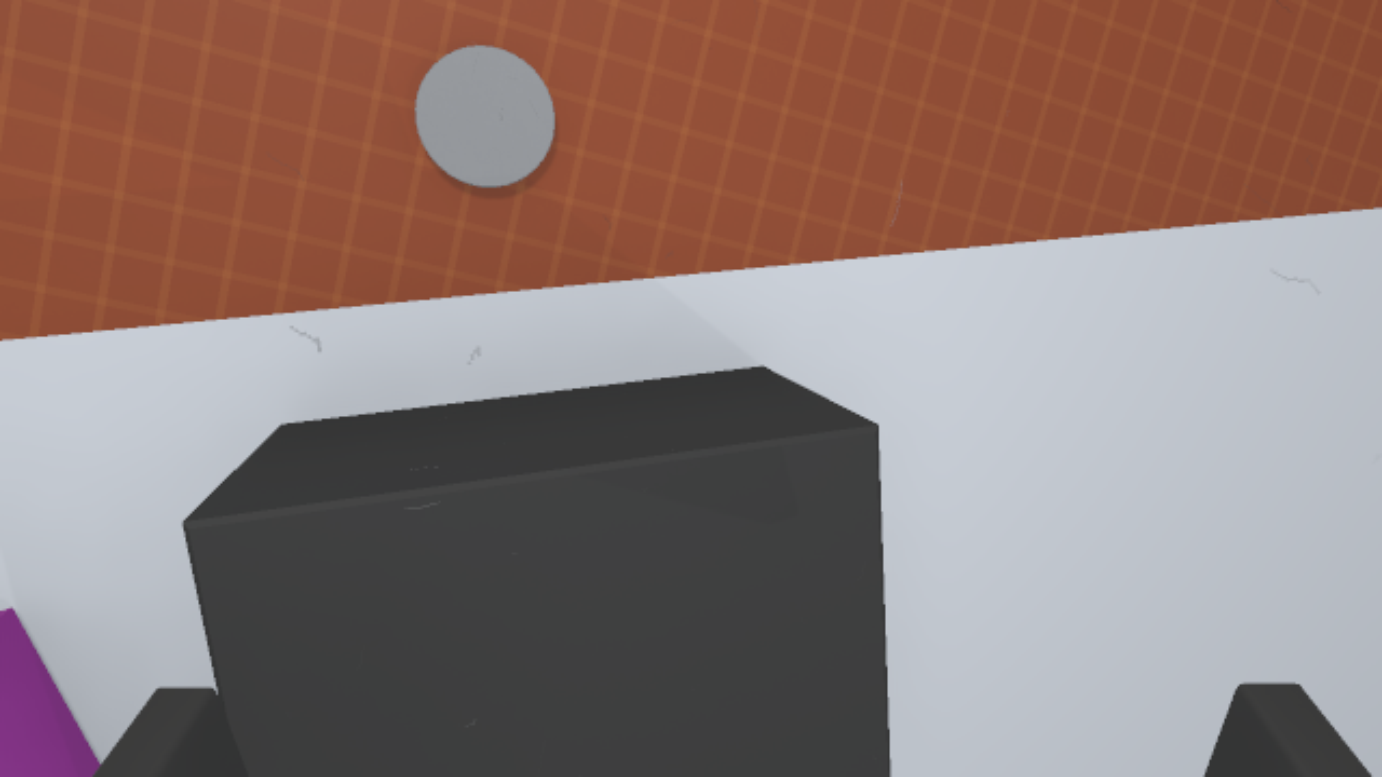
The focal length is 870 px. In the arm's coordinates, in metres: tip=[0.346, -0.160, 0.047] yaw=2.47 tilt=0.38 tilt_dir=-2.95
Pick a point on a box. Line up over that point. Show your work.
Box: at (556, 588)
Going straight down, the gripper lands at: (663, 641)
Error right in the image ≈ -0.014 m
Error up in the image ≈ 0.009 m
Image right, in the arm's axes = (cos(yaw), sin(yaw)) = (cos(2.47), sin(2.47)) = (-0.783, 0.622)
Image up, in the arm's axes = (-sin(yaw), cos(yaw)) = (-0.622, -0.783)
Move = error right × image right + error up × image up = -0.014 × (-0.783, 0.622) + 0.009 × (-0.622, -0.783) = (0.005, -0.016) m
Target = tip + move = (0.346, -0.160) + (0.005, -0.016) = (0.351, -0.176) m
Length of the move = √(0.005² + (-0.016)²) = 0.017 m
Lined up already (within 0.02 m)? 0.017 < 0.02, so yes
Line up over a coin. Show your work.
Coin: at (484, 117)
Going straight down, the gripper lands at: (663, 641)
Error right in the image ≈ -0.019 m
Error up in the image ≈ 0.075 m
Image right, in the arm's axes = (cos(yaw), sin(yaw)) = (cos(2.47), sin(2.47)) = (-0.783, 0.622)
Image up, in the arm's axes = (-sin(yaw), cos(yaw)) = (-0.622, -0.783)
Move = error right × image right + error up × image up = -0.019 × (-0.783, 0.622) + 0.075 × (-0.622, -0.783) = (-0.032, -0.071) m
Target = tip + move = (0.346, -0.160) + (-0.032, -0.071) = (0.314, -0.231) m
Length of the move = √((-0.032)² + (-0.071)²) = 0.078 m
Lined up already (within 0.02 m)? 0.078 ≥ 0.02, so no
